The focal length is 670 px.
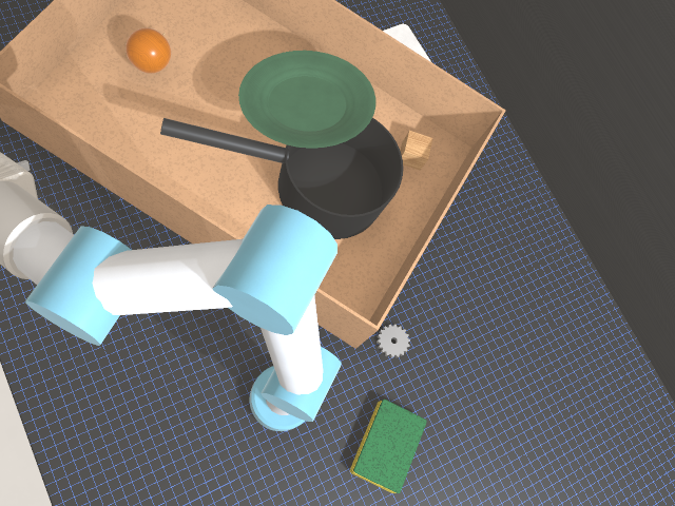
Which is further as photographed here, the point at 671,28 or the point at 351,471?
the point at 671,28

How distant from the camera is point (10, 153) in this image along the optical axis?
95.0cm

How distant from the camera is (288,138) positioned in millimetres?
910

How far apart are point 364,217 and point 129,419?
0.408m

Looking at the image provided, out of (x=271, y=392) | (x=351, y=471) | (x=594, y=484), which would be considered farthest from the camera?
(x=594, y=484)

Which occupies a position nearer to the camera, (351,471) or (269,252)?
(269,252)

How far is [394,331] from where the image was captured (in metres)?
0.974

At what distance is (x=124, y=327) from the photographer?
90.5 centimetres

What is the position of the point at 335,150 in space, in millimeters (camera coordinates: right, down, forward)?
(-2, -160, 1052)

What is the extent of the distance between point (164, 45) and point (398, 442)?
656mm

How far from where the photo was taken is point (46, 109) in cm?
97.8

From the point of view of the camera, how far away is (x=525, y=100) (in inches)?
51.98

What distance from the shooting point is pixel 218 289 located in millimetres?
467

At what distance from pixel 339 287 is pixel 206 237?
206mm

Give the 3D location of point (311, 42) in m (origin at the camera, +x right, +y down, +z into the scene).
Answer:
(-0.042, -0.345, 1.108)

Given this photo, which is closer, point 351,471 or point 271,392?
point 271,392

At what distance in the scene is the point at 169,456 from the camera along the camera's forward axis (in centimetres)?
86.3

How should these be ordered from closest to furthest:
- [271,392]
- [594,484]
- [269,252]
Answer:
[269,252] → [271,392] → [594,484]

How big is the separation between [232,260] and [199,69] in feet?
2.199

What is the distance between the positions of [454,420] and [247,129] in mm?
530

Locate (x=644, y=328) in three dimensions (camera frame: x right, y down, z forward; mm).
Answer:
(571, 140, 1253)

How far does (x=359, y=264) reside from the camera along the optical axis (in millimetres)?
1002

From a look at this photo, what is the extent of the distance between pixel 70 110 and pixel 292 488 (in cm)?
62.3
